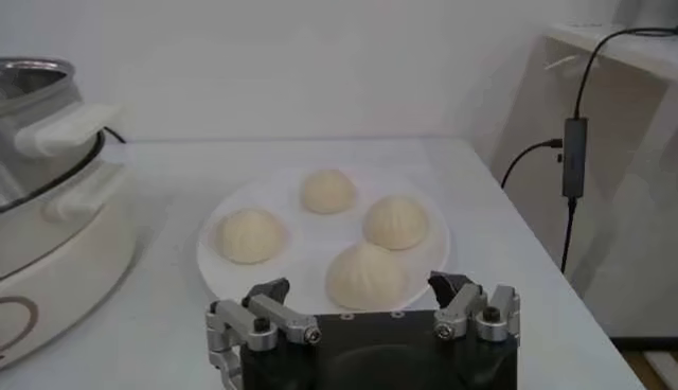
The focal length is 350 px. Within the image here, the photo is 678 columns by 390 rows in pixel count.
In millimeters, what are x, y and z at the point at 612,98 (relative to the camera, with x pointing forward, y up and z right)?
(593, 178, 465)

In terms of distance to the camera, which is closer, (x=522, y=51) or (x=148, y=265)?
(x=148, y=265)

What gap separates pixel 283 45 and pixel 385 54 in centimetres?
18.3

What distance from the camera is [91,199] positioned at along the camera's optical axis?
31.9cm

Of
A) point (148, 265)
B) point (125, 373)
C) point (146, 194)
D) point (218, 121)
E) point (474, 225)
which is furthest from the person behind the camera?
point (218, 121)

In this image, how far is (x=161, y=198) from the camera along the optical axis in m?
0.556

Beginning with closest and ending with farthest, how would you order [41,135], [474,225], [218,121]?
[41,135], [474,225], [218,121]

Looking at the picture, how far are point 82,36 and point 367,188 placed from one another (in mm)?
573

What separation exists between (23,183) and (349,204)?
363 millimetres

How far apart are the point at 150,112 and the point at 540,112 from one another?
0.778 m

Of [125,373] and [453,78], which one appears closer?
[125,373]

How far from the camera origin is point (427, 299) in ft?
1.215

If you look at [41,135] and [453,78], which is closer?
[41,135]

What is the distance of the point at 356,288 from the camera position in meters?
0.373

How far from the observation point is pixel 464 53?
2.053 feet

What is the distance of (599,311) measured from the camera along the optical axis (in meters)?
0.866

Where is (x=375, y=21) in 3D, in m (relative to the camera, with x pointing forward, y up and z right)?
(0.595, 0.308, 0.057)

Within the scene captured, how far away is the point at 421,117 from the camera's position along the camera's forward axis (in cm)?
70.0

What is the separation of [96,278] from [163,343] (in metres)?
0.107

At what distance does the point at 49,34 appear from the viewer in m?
0.612

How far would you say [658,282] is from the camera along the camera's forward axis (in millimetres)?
795

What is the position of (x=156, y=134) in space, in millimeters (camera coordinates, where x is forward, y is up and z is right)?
(723, 141, -388)

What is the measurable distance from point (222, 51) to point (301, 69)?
14.3 cm
